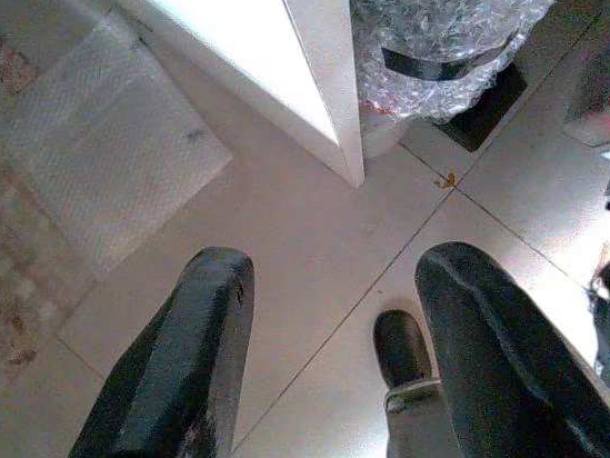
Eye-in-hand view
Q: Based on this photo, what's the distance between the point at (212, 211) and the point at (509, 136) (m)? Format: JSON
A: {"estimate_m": 0.436}
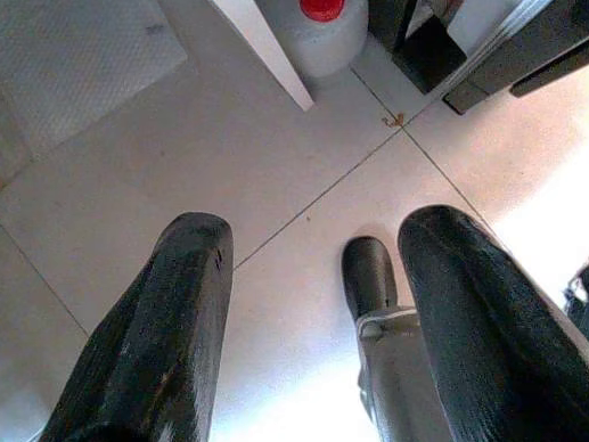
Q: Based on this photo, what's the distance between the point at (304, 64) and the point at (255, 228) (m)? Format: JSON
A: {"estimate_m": 0.248}
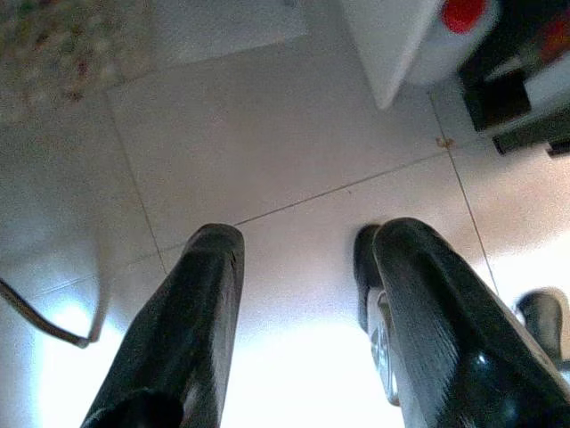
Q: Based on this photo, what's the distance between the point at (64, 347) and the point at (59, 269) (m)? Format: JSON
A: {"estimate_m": 0.136}
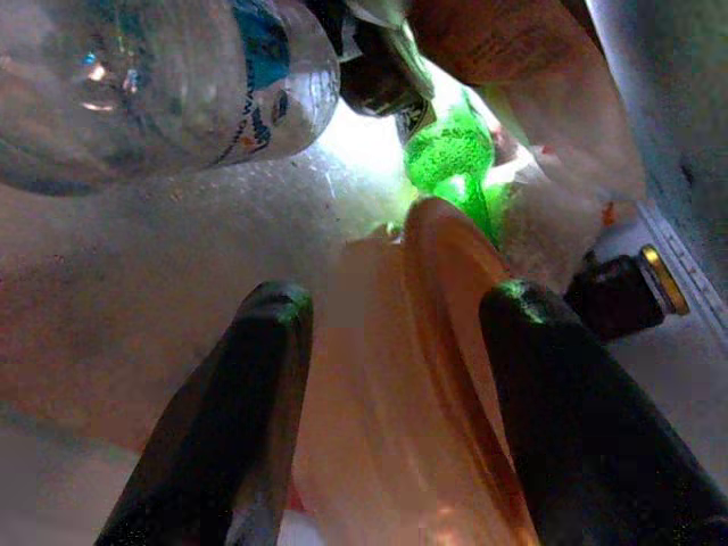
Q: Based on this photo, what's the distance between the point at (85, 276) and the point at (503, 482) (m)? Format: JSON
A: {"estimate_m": 0.120}
